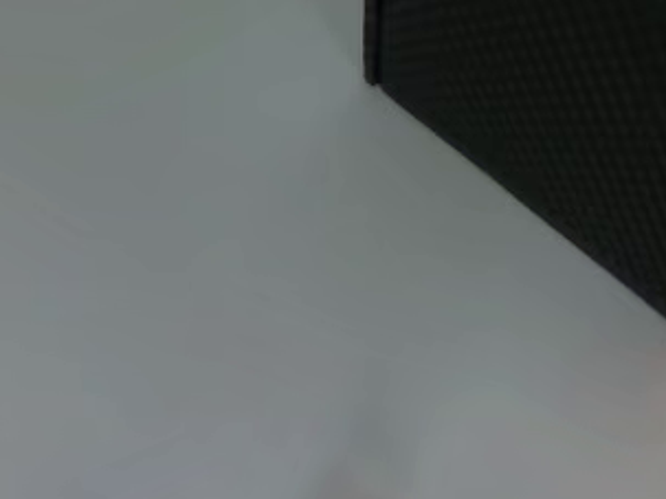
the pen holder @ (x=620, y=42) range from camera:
6 in
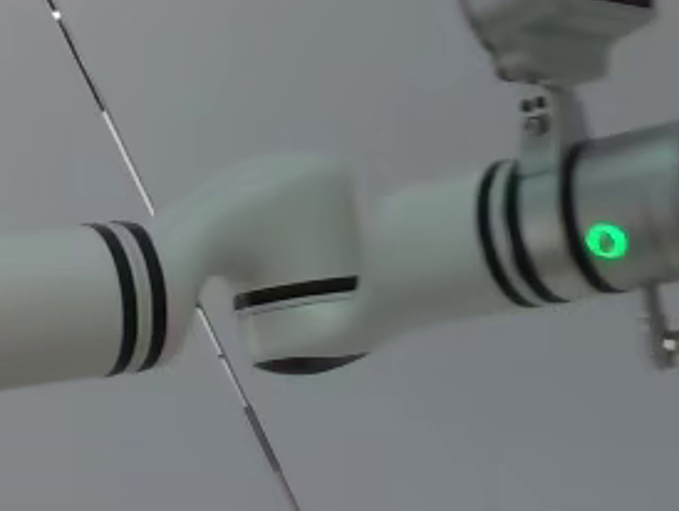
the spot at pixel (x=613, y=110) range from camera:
39 in
